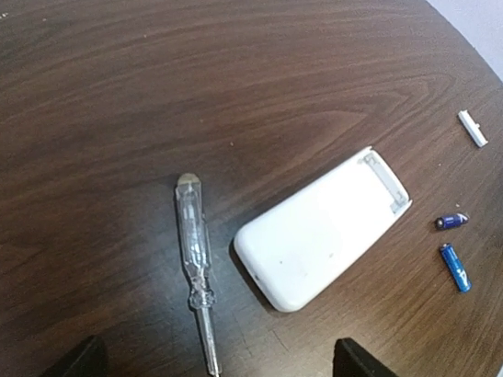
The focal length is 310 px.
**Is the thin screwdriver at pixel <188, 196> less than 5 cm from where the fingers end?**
no

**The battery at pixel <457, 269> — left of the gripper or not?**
no

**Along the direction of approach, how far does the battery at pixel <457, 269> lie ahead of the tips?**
The battery at pixel <457, 269> is 3.4 in ahead.

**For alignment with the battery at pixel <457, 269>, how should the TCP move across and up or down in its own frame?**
You'd move 7.3 in right and 1.7 in down.

